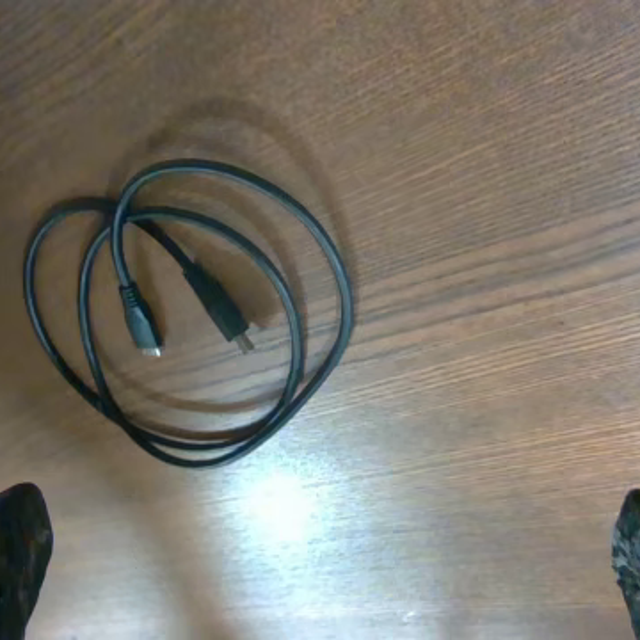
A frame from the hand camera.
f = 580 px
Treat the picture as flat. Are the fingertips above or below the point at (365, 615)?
above
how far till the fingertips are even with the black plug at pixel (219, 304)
7.5 inches
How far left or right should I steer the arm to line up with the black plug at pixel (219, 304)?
left: 2.2 inches
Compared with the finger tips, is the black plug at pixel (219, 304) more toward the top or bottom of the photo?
top
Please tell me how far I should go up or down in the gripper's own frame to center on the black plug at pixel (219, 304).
down: 1.6 inches
